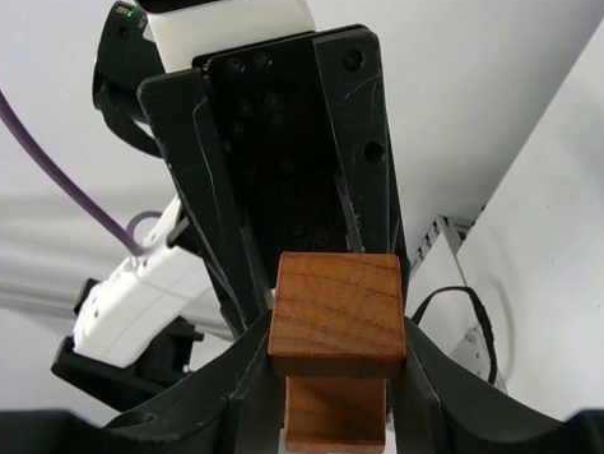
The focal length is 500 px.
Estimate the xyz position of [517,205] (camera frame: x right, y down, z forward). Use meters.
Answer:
(0.277, -0.027, 0.622)

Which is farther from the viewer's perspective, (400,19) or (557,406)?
(400,19)

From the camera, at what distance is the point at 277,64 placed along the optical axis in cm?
18.6

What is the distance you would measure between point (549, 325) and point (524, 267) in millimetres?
89

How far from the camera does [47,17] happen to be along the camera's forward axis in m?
0.65

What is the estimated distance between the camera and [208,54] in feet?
0.62

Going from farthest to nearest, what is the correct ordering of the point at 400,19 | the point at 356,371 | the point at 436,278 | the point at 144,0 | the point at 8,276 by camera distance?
the point at 8,276 > the point at 436,278 > the point at 400,19 > the point at 144,0 > the point at 356,371

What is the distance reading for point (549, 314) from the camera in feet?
1.70

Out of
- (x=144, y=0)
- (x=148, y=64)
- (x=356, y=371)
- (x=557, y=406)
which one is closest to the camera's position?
(x=356, y=371)

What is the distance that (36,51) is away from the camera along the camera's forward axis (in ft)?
2.22

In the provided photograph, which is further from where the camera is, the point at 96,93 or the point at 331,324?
the point at 96,93

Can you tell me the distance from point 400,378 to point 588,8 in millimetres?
701

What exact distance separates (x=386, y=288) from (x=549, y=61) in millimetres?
686

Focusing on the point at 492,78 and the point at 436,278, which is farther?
the point at 436,278

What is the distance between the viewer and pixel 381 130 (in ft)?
0.58

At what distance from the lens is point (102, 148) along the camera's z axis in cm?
75.6

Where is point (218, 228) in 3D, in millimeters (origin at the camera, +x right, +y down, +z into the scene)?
(-28, 1, 177)

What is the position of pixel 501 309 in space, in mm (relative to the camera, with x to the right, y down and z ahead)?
(251, 103, 606)

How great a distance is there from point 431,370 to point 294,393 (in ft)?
0.16

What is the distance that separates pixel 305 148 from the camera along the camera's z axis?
0.653 ft

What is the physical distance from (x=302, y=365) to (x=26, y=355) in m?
1.08

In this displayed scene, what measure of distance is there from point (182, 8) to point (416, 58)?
0.55m

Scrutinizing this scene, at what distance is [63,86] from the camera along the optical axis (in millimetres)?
702
